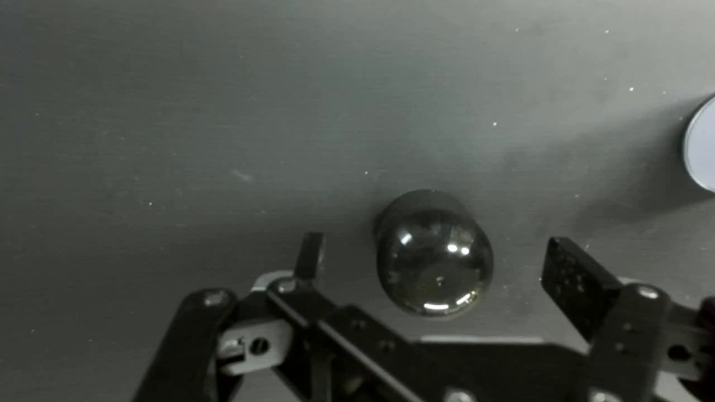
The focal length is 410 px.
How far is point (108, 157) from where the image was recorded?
0.696 ft

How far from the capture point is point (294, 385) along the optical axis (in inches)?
4.27

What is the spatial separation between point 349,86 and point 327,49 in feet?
0.065

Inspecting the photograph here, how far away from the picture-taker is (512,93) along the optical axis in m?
0.199

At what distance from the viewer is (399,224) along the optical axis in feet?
0.601

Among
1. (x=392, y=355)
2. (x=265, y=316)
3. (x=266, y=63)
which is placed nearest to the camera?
(x=392, y=355)

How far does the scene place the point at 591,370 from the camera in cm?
7.6

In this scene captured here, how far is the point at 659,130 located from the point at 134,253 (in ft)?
0.917

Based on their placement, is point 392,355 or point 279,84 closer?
point 392,355

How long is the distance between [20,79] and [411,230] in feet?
0.674

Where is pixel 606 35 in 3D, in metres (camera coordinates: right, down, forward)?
(0.115, -0.078, 0.191)

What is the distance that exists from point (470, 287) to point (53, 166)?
0.712ft

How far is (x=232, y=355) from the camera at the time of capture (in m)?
0.109

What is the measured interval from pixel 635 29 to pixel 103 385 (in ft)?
1.137

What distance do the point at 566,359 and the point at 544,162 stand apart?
138mm

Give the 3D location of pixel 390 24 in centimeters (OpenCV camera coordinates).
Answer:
(1.5, -8.4, 19.3)

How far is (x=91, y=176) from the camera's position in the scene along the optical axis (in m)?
0.215

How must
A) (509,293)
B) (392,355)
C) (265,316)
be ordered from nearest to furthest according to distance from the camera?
(392,355)
(265,316)
(509,293)

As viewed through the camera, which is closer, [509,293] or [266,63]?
[266,63]

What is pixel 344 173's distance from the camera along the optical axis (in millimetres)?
211

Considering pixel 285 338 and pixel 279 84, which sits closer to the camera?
pixel 285 338

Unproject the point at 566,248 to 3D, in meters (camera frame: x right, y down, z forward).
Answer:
(0.072, 0.016, 0.144)

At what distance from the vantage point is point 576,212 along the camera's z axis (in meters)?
0.213
